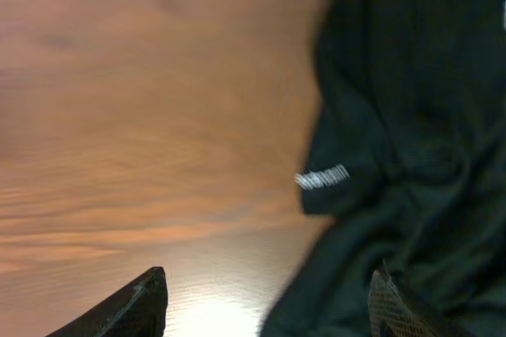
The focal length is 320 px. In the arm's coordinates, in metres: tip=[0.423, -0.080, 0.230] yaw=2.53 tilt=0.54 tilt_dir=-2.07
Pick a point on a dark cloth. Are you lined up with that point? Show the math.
Dark cloth: at (451, 128)
Where the gripper would land: (285, 234)
Error right in the picture ≈ 0.159 m
Error up in the picture ≈ 0.103 m
Picture right, in the arm's axes = (cos(yaw), sin(yaw)) = (cos(2.53), sin(2.53)) = (-0.819, 0.574)
Picture up, in the arm's axes = (-sin(yaw), cos(yaw)) = (-0.574, -0.819)
Move = error right * picture right + error up * picture up = 0.159 * (-0.819, 0.574) + 0.103 * (-0.574, -0.819) = (-0.189, 0.007) m
New position = tip + move = (0.423, -0.080) + (-0.189, 0.007) = (0.234, -0.073) m
Length of the move = sqrt((-0.189)^2 + 0.007^2) = 0.189 m
Lined up (within 0.02 m)? 0.189 >= 0.02, so no
